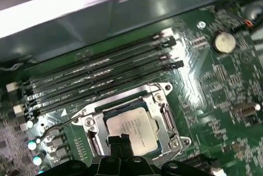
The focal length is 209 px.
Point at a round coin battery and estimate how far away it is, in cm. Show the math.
Position in the image: (225, 42)
Edges: (215, 38), (234, 48)
Size in pixels = √((234 − 215)² + (48 − 38)²) = 21 px
Physical size ≈ 2.1 cm
Distance = focal length × physical size / size in pixels = 209 × 2.1 / 21 = 20.9 cm
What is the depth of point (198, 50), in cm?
20.4
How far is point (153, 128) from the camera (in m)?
0.195
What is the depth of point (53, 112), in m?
0.200
